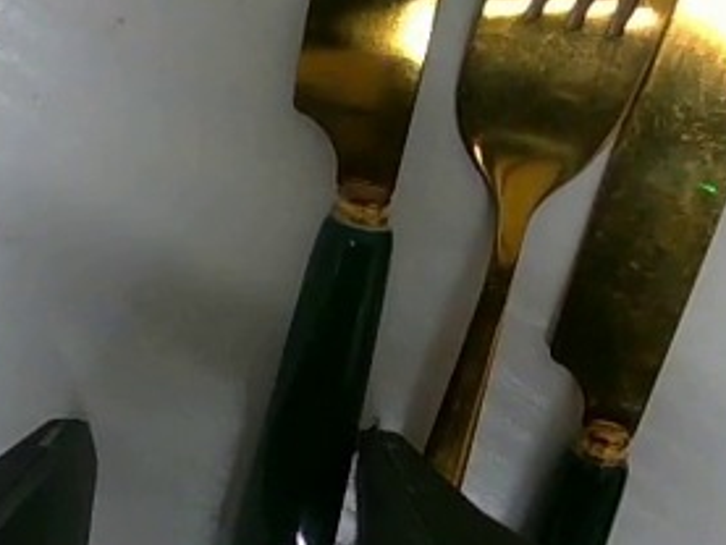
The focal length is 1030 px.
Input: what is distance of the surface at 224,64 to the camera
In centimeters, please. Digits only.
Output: 13.2
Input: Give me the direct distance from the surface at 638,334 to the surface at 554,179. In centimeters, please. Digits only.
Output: 2.7
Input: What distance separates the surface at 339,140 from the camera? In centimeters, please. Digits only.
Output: 13.6
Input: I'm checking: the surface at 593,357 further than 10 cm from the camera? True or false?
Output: True
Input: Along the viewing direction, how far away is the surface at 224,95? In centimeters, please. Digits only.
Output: 13.3
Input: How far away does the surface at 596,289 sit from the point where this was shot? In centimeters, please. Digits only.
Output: 14.9
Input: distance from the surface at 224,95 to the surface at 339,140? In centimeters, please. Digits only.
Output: 1.6
